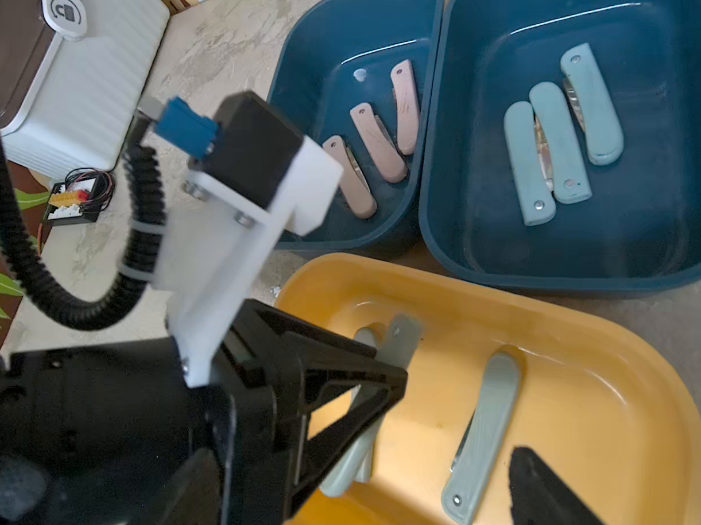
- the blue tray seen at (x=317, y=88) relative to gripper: left 4.8 centimetres, up 4.8 centimetres, forward 38.6 centimetres
